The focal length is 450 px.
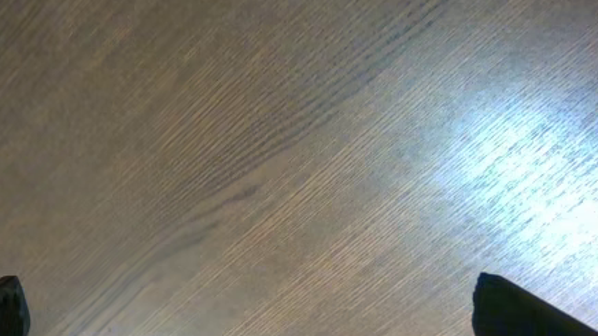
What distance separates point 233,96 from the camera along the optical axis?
0.288 m

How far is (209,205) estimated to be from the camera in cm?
30.9

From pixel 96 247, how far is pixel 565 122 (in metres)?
0.334

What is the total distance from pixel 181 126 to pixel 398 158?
148 mm

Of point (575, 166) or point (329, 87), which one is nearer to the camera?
point (329, 87)

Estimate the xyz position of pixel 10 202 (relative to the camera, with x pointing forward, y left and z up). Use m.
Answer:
(0.293, 0.205, -0.025)

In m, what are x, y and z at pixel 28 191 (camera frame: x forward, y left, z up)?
(0.292, 0.190, -0.017)

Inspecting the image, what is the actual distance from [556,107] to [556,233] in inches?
3.60

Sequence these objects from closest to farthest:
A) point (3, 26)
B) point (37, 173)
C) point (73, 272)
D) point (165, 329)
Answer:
point (3, 26) < point (37, 173) < point (73, 272) < point (165, 329)

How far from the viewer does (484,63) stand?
30.0 centimetres

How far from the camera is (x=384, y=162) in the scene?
0.313 metres

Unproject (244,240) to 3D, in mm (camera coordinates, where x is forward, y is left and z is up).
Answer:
(320, 40, -52)

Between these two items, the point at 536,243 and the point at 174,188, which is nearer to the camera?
the point at 174,188

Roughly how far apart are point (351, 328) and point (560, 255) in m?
0.158

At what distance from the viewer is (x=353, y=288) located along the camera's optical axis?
13.39 inches

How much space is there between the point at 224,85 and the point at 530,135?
20.7cm

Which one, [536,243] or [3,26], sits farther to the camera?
[536,243]

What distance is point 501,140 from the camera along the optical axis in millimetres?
317

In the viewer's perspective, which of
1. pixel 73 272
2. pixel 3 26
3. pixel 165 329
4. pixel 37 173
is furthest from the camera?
pixel 165 329

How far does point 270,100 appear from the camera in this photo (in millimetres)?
292

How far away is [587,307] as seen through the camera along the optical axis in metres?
0.364

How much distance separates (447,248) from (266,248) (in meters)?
0.129

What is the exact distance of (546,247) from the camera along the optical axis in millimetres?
345
